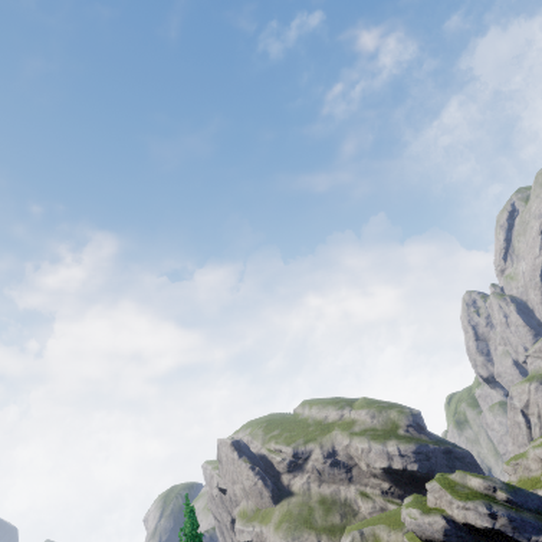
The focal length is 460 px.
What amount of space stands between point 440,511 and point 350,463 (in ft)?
90.4

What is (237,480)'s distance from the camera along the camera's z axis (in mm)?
83326

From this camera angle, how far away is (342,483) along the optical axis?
77.5m

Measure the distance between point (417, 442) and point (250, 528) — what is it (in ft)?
96.8

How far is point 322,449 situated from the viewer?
80583mm

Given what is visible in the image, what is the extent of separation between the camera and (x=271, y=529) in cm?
7455

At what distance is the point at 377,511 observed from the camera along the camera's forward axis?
73.3m

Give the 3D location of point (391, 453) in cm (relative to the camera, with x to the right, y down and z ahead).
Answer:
(1682, 2646, 7411)

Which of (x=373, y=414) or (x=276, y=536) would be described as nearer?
(x=276, y=536)

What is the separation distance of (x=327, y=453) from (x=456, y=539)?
31.3 meters

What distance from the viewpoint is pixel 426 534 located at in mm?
51005

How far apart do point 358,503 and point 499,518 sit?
2965 cm

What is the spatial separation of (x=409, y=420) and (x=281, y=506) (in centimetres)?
2466

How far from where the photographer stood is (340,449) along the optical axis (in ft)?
261

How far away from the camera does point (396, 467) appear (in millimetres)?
73179

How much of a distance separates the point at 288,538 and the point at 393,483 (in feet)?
57.6

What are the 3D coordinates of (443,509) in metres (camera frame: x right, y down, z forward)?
(16.78, 23.91, 52.42)

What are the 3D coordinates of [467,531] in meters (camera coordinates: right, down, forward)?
(18.21, 24.69, 50.16)

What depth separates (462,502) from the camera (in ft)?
164
